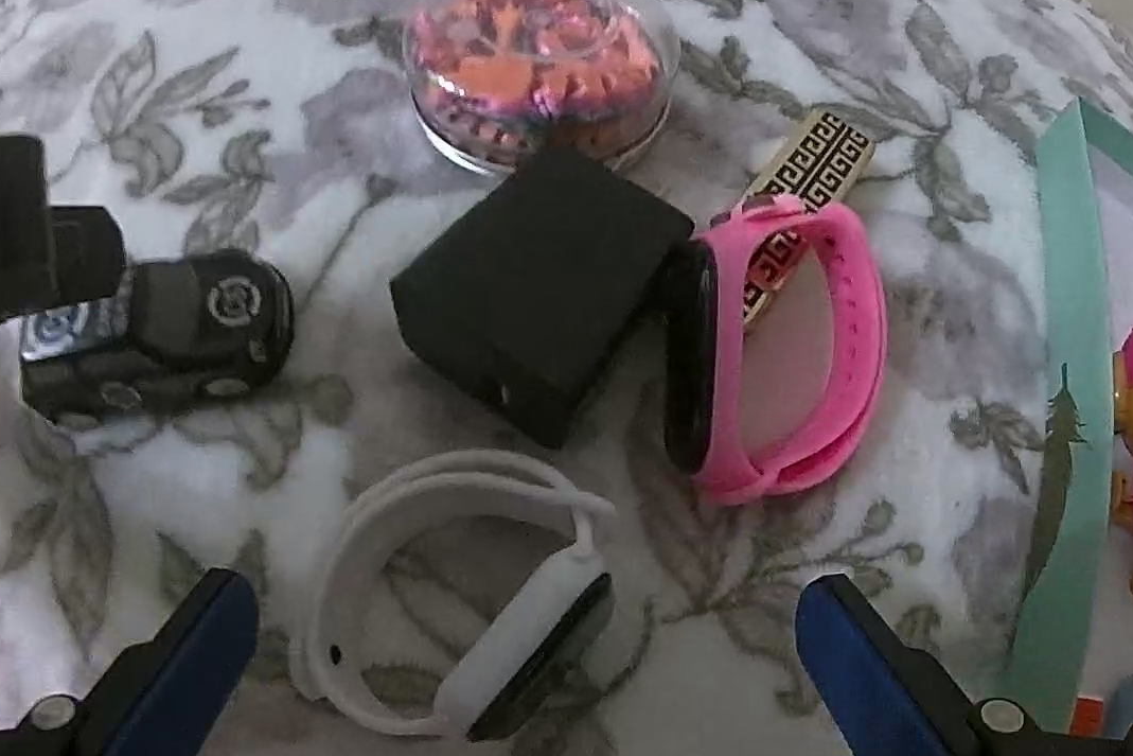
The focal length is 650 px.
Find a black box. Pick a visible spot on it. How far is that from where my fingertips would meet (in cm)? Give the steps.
Where the fingertips would meet: pixel (526, 563), depth ≈ 12.9 cm
Black box: pixel (541, 296), depth ≈ 11.7 cm
Ahead = object depth − fingertip depth = 11.7 − 12.9 = -1.2 cm
Right of the fingertips ≈ 0.2 cm
Down from the fingertips ≈ -5.2 cm
Straight-line distance = √(ahead² + right² + down²) = √((-1.2)² + 0.2² + (-5.2)²) = 5.3 cm
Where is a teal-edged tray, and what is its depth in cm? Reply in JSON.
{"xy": [1066, 380], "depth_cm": 13.0}
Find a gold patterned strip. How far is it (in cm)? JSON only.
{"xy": [816, 158], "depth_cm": 14.7}
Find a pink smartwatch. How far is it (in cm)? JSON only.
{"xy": [796, 359], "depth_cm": 14.3}
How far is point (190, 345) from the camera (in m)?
0.13
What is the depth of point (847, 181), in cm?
14.5
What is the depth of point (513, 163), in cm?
14.6
